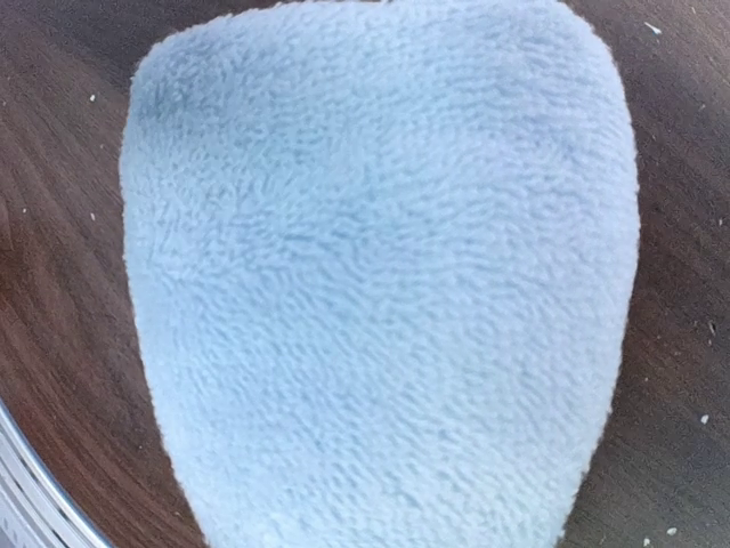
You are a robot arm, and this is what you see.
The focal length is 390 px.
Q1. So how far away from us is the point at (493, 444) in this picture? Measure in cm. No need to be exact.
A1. ~5 centimeters

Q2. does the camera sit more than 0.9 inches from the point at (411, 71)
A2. yes

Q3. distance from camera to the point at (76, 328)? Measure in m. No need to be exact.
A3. ~0.11 meters

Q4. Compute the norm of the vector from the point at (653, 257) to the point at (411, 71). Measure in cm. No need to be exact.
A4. ~8 centimeters

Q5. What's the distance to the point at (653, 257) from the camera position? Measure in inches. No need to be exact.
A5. ~3 inches

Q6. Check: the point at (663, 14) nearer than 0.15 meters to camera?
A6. yes

